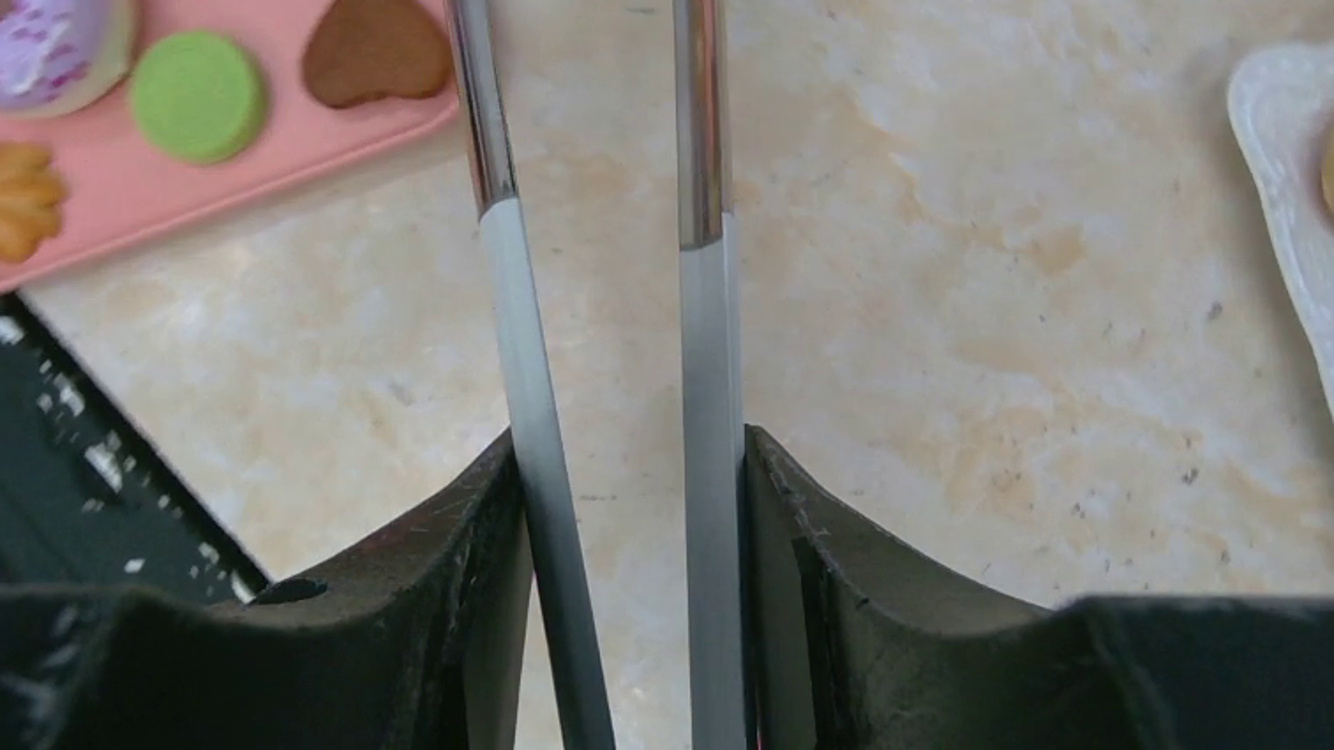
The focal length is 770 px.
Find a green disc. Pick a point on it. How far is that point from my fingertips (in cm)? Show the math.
Where the fingertips would meet: pixel (641, 439), depth ≈ 14.9 cm
Green disc: pixel (196, 94), depth ≈ 25.8 cm
Ahead = object depth − fingertip depth = 25.8 − 14.9 = 10.9 cm
Right of the fingertips ≈ -15.5 cm
Down from the fingertips ≈ -10.2 cm
Straight-line distance = √(ahead² + right² + down²) = √(10.9² + (-15.5)² + (-10.2)²) = 21.5 cm
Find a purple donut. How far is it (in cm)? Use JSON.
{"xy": [20, 55], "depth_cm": 23.7}
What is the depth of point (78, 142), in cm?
26.6
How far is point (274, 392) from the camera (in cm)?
26.5
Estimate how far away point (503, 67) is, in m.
0.266
